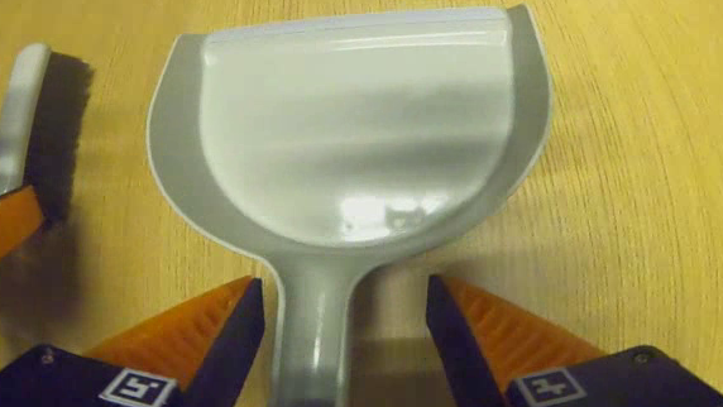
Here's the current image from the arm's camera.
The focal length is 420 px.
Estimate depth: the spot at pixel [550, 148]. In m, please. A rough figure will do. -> About 0.21 meters
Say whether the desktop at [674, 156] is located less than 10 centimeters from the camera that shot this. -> No
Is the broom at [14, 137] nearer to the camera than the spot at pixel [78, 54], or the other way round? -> The broom at [14, 137]
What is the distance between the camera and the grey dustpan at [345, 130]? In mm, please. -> About 216 millimeters
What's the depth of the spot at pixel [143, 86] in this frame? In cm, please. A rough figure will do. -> About 26 centimeters
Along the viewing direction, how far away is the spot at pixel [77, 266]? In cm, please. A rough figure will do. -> About 23 centimeters
